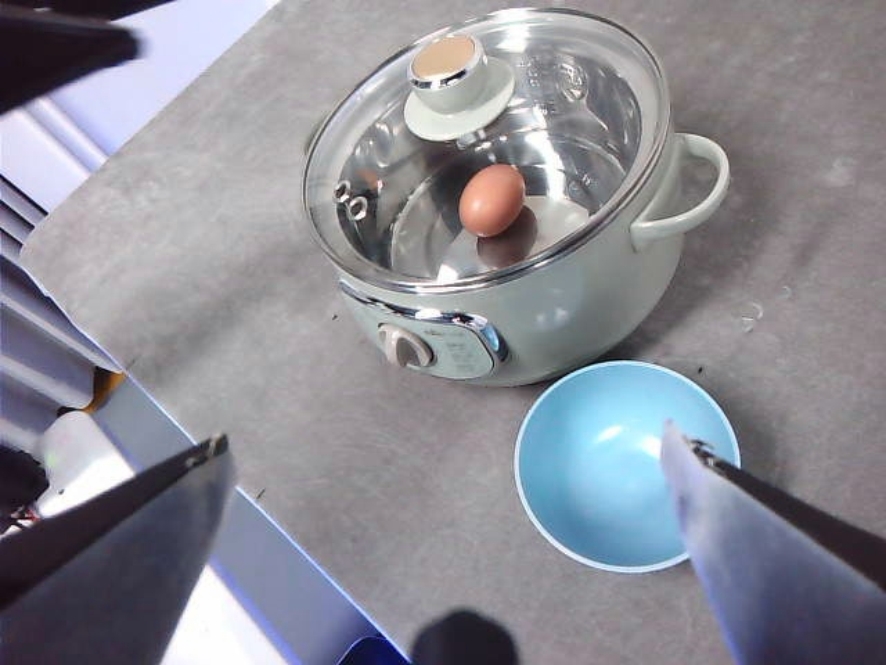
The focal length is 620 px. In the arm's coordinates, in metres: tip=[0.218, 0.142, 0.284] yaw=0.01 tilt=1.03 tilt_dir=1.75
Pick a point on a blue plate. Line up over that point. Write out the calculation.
Blue plate: pixel (591, 488)
Spot straight below the gripper: (583, 661)
Offset right in the image ~ 0.017 m
Offset up in the image ~ 0.092 m
Image right, in the arm's axes = (cos(yaw), sin(yaw)) = (cos(0.01), sin(0.01)) = (1.000, 0.010)
Image up, in the arm's axes = (-sin(yaw), cos(yaw)) = (-0.010, 1.000)
Move = offset right * image right + offset up * image up = 0.017 * (1.000, 0.010) + 0.092 * (-0.010, 1.000) = (0.016, 0.092) m
Goal = tip + move = (0.218, 0.142) + (0.016, 0.092) = (0.234, 0.234) m
Distance to move = sqrt(0.016**2 + 0.092**2) = 0.093 m
Lined up before moving (within 0.02 m)? 0.093 >= 0.02, so no
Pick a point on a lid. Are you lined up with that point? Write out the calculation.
Lid: pixel (568, 104)
Spot straight below the gripper: (583, 661)
Offset right in the image ~ 0.040 m (measured parallel to the ground, though from here the point appears left of the landing spot)
Offset up in the image ~ 0.321 m
Image right, in the arm's axes = (cos(yaw), sin(yaw)) = (cos(0.01), sin(0.01)) = (1.000, 0.010)
Image up, in the arm's axes = (-sin(yaw), cos(yaw)) = (-0.010, 1.000)
Move = offset right * image right + offset up * image up = 0.040 * (1.000, 0.010) + 0.321 * (-0.010, 1.000) = (0.037, 0.321) m
Goal = tip + move = (0.218, 0.142) + (0.037, 0.321) = (0.255, 0.463) m
Distance to move = sqrt(0.037**2 + 0.321**2) = 0.323 m
Lined up (within 0.02 m)? 0.323 >= 0.02, so no
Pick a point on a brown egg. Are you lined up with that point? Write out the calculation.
Brown egg: pixel (490, 204)
Spot straight below the gripper: (583, 661)
Offset right in the image ~ -0.022 m
Offset up in the image ~ 0.269 m
Image right, in the arm's axes = (cos(yaw), sin(yaw)) = (cos(0.01), sin(0.01)) = (1.000, 0.010)
Image up, in the arm's axes = (-sin(yaw), cos(yaw)) = (-0.010, 1.000)
Move = offset right * image right + offset up * image up = -0.022 * (1.000, 0.010) + 0.269 * (-0.010, 1.000) = (-0.025, 0.269) m
Goal = tip + move = (0.218, 0.142) + (-0.025, 0.269) = (0.193, 0.411) m
Distance to move = sqrt((-0.025)**2 + 0.269**2) = 0.270 m
Lined up (within 0.02 m)? 0.270 >= 0.02, so no
